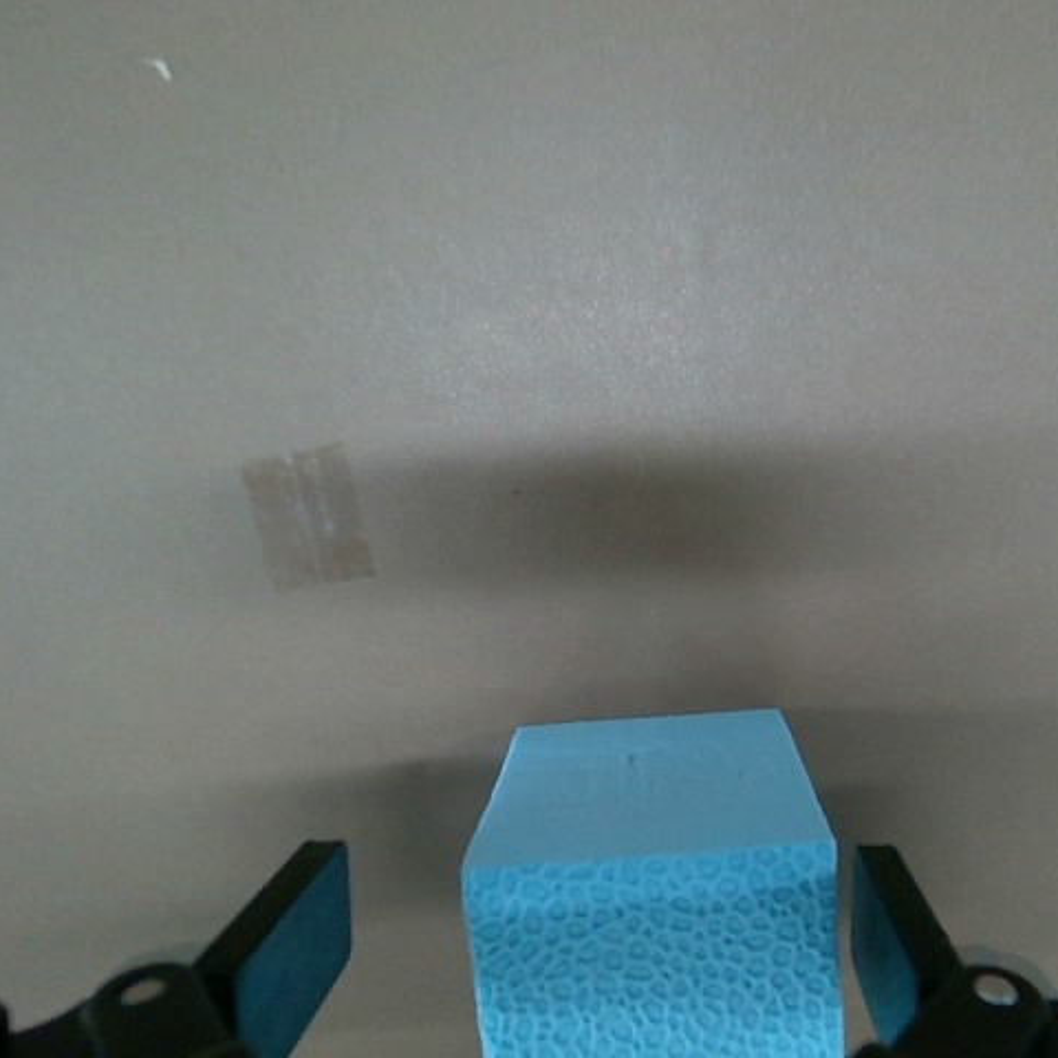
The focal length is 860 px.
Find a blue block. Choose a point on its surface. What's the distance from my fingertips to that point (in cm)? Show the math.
Where the fingertips would meet: pixel (603, 861), depth ≈ 16.4 cm
Blue block: pixel (653, 858), depth ≈ 13.7 cm
Ahead = object depth − fingertip depth = 13.7 − 16.4 = -2.7 cm
Right of the fingertips ≈ 1.0 cm
Down from the fingertips ≈ -1.1 cm
Distance = √(ahead² + right² + down²) = √((-2.7)² + 1.0² + (-1.1)²) = 3.1 cm
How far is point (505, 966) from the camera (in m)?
0.14
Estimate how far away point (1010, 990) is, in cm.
10.2
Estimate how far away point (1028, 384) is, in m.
0.18
